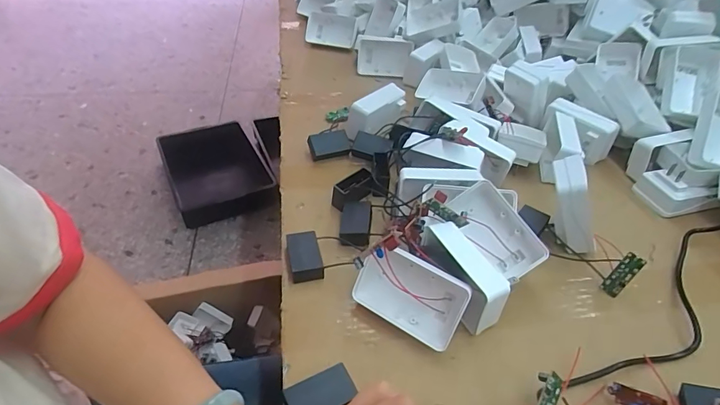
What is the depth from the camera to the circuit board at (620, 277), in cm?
39.2
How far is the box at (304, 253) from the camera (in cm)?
40.6
